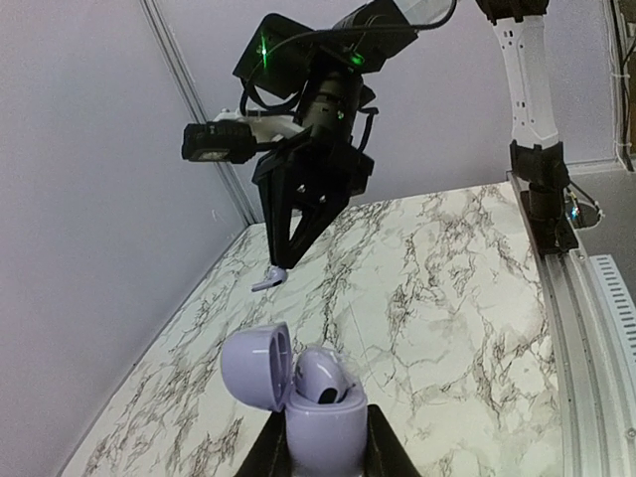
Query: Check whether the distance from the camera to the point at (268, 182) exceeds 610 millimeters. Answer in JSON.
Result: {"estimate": false}
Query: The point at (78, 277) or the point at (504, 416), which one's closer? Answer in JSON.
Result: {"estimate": "point at (504, 416)"}
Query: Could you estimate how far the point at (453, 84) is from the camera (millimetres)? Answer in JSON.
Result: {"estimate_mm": 617}
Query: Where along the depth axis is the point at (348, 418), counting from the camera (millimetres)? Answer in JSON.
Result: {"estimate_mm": 70}
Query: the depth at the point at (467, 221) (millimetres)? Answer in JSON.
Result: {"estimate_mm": 581}
